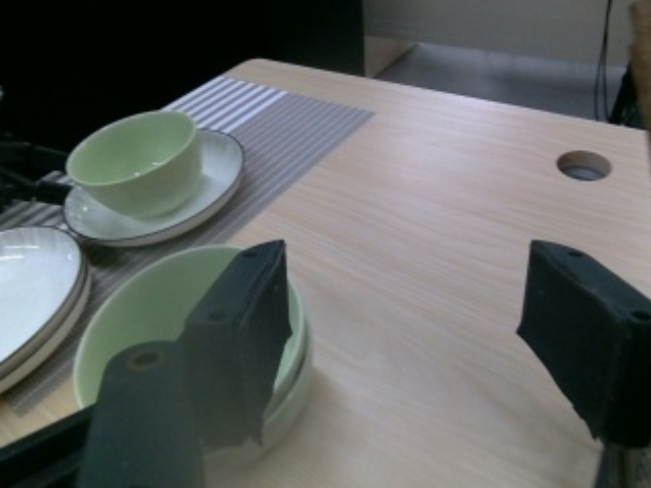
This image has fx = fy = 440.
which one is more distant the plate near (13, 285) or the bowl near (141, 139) Of the plate near (13, 285) and the bowl near (141, 139), the one farther from the camera is the bowl.
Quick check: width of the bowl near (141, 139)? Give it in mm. The width of the bowl near (141, 139) is 112 mm.
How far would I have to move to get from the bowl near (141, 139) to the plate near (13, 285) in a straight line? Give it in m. As the crow flies, the bowl near (141, 139) to the plate near (13, 285) is 0.18 m.
